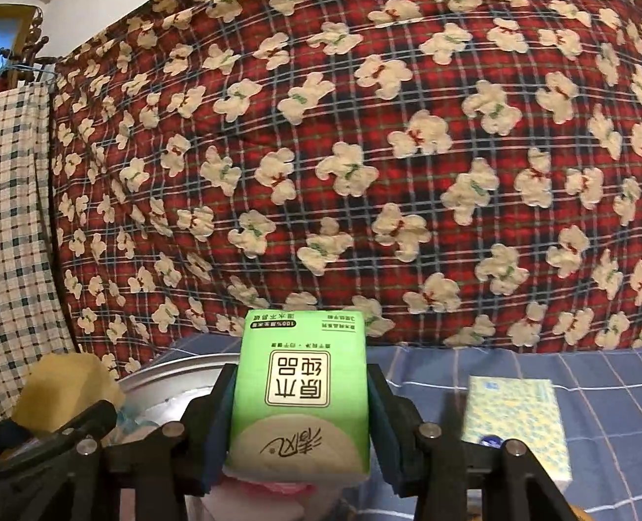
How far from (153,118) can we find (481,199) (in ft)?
1.747

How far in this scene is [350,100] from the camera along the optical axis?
13.61 inches

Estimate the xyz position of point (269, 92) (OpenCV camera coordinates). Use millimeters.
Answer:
(-68, -241, 378)

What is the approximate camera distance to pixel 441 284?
37.4 centimetres

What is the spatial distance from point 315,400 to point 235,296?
42.6cm

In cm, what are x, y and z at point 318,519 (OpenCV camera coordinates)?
(0.2, 17.9, 15.4)

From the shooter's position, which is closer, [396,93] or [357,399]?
[357,399]

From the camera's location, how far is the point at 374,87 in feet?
1.098

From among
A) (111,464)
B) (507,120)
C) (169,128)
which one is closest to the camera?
(111,464)

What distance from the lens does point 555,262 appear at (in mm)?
322

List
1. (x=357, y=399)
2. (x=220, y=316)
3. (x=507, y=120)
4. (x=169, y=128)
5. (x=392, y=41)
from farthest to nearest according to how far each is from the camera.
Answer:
(x=220, y=316), (x=169, y=128), (x=392, y=41), (x=507, y=120), (x=357, y=399)

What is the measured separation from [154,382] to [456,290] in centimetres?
39.0

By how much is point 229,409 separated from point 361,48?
43.4 cm

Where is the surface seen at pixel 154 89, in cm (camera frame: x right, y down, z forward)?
(-29.5, -32.8, 43.4)

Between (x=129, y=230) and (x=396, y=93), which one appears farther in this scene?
(x=129, y=230)

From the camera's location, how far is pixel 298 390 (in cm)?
9.5

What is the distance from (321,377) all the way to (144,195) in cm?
51.4

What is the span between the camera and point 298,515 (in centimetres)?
14.7

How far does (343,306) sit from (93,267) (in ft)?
2.095

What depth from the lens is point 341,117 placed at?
35.5 centimetres

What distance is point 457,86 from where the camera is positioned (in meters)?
0.303

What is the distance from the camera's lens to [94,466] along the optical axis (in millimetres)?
45

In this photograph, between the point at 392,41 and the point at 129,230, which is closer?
the point at 392,41
